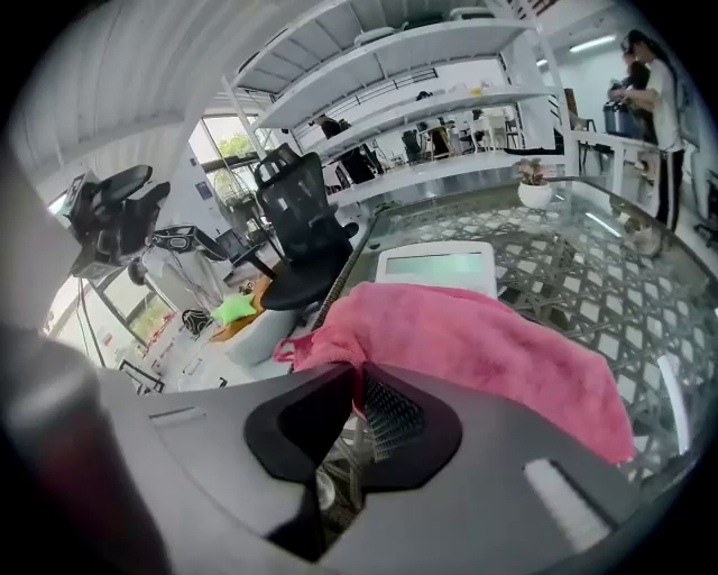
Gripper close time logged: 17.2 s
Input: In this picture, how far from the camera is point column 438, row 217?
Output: Looks like 0.348 m.
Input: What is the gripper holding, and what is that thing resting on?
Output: The gripper has a pink cloth by its end, and the rest of it lies on the glass-topped table.
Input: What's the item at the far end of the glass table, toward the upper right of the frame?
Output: It's a small potted plant in a white pot.
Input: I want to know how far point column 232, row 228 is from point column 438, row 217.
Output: My estimate is 4.739 m.
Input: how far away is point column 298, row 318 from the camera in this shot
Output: Roughly 1.305 m from the viewpoint.
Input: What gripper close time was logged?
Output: The logged gripper close time was 17.2 s.
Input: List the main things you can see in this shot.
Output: A pink cloth, a white device with a pale green screen, a glass-topped table, a potted plant, a black office chair, white shelves, a robot arm or gripper on the left, and people in the background.
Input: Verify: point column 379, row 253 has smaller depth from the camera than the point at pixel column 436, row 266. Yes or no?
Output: No
